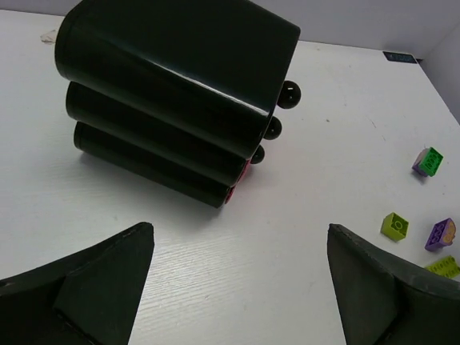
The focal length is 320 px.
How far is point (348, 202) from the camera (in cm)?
51.3
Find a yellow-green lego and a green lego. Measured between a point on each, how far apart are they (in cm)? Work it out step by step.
Yellow-green lego: pixel (445, 267), depth ≈ 49.1 cm
Green lego: pixel (395, 226), depth ≈ 49.5 cm
Gap in the image plane ≈ 10.2 cm
Depth gap = 49.5 - 49.1 = 0.4 cm
Straight-line distance = sqrt(gap in the image plane^2 + depth gap^2) = sqrt(10.2^2 + 0.4^2) = 10.2 cm
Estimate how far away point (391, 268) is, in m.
0.089
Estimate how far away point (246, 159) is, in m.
0.310
